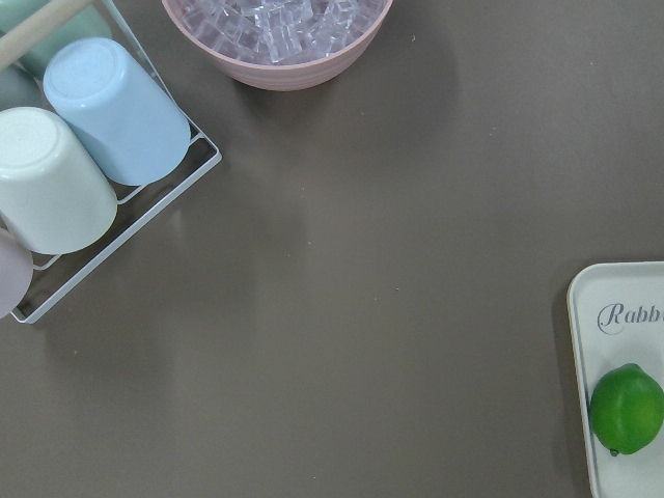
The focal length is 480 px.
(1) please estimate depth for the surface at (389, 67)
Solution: 47.9 centimeters
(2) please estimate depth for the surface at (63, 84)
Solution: 29.4 centimeters
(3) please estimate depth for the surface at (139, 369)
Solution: 41.6 centimeters
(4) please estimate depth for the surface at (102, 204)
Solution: 34.5 centimeters
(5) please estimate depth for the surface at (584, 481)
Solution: 40.7 centimeters
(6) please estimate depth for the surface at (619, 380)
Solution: 39.0 centimeters
